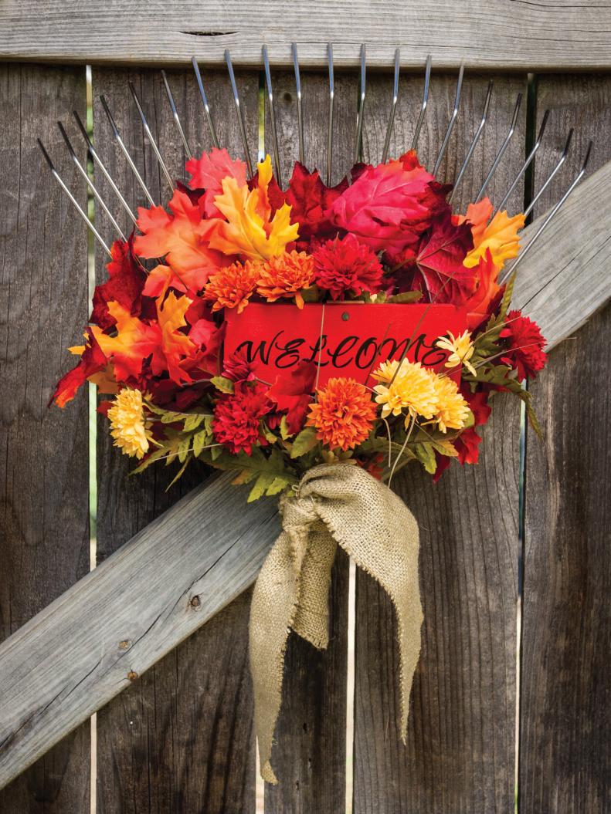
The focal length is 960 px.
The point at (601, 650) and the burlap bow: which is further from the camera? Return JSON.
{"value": "point at (601, 650)"}
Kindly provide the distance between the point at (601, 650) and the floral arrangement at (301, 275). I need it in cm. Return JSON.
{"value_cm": 48.5}
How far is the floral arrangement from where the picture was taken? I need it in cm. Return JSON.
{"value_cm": 73.0}
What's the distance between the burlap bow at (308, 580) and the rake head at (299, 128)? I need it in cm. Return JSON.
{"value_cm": 39.6}
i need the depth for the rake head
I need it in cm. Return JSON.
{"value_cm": 85.3}
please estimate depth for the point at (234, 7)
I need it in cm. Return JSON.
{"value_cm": 86.6}
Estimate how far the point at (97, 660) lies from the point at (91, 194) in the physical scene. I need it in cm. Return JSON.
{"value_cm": 43.0}
